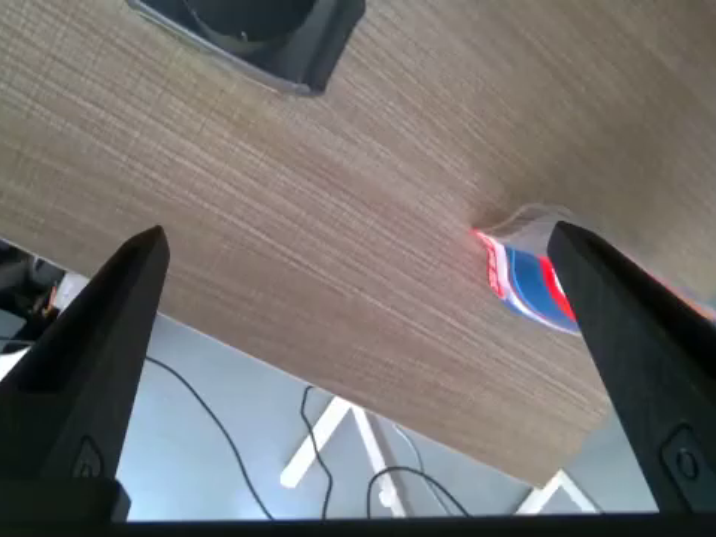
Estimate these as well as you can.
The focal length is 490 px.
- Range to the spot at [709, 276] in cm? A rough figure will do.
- 34 cm.
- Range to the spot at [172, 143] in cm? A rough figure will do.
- 23 cm.
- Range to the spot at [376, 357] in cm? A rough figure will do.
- 30 cm.
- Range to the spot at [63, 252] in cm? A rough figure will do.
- 24 cm.
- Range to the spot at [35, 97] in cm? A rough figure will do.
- 21 cm.
